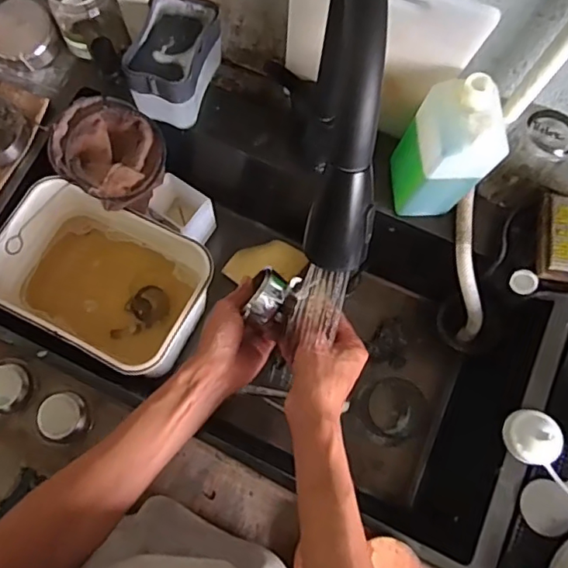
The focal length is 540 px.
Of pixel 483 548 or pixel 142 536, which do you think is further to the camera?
pixel 483 548

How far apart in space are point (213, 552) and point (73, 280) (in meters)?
0.46

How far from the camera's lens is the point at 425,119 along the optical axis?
0.60 metres

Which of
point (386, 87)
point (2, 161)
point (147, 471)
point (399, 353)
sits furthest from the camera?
point (399, 353)

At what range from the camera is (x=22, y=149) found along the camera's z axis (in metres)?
0.70

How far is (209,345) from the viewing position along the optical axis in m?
0.57

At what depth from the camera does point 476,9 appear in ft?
1.53

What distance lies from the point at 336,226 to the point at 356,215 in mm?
19

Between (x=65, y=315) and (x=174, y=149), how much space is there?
0.33 meters

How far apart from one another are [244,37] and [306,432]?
20.40 inches

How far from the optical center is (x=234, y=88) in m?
0.77

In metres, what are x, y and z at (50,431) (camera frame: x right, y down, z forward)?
(-0.268, 0.167, 0.601)

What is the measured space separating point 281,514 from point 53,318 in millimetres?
445

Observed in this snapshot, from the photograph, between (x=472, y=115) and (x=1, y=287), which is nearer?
(x=472, y=115)

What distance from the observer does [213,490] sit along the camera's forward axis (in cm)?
63.0

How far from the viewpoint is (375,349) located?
0.90 meters

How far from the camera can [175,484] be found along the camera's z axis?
62.9cm

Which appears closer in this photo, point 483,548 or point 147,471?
point 147,471

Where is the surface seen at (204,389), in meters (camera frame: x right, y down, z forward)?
(-0.084, 0.107, 0.556)

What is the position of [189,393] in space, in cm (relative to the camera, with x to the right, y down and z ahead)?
(-9.9, 11.0, 55.0)

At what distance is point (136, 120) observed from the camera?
0.72 metres

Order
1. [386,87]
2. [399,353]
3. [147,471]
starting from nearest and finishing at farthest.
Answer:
[147,471]
[386,87]
[399,353]

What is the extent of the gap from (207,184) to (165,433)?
1.723 ft
